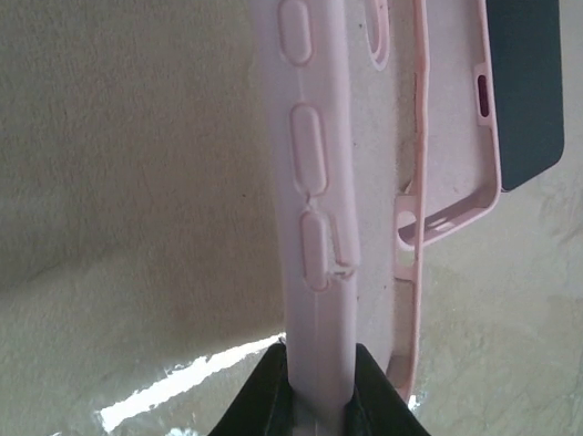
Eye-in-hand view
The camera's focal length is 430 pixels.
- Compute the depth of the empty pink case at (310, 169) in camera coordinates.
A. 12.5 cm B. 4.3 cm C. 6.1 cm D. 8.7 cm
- C
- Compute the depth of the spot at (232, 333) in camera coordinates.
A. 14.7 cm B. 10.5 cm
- A
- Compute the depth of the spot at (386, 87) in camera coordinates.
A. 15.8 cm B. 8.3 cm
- A
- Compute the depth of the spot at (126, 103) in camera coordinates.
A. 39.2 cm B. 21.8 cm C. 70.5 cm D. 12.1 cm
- D
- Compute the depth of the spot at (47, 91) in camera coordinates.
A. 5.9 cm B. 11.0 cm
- B
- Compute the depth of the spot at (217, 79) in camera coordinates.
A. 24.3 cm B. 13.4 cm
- B
